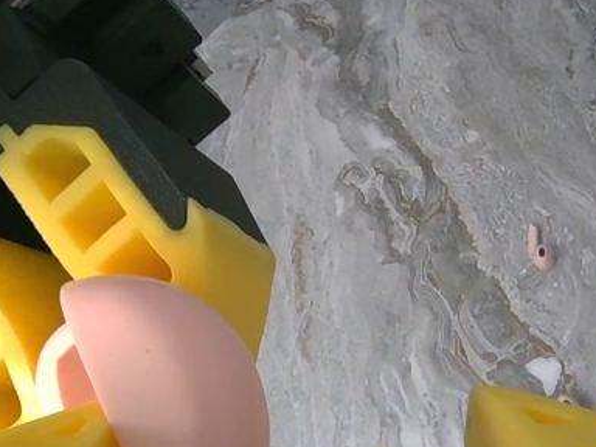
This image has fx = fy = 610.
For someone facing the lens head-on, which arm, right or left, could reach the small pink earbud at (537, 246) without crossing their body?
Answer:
left
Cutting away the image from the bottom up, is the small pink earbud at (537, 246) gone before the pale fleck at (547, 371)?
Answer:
no
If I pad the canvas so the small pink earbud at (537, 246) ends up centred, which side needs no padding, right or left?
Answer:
left
